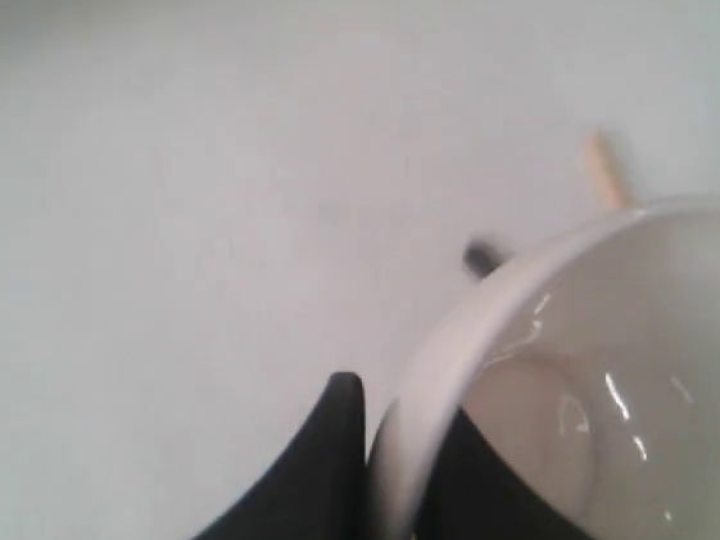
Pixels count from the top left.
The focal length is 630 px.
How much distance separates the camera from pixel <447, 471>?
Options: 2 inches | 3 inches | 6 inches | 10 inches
3 inches
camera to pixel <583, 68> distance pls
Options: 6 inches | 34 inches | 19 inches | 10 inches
10 inches
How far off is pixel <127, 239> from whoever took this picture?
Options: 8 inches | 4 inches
8 inches
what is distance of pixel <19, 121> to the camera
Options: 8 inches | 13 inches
8 inches
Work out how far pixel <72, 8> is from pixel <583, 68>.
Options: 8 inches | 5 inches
8 inches
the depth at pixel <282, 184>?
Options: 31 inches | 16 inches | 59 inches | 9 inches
9 inches
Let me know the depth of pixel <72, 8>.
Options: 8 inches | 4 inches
8 inches
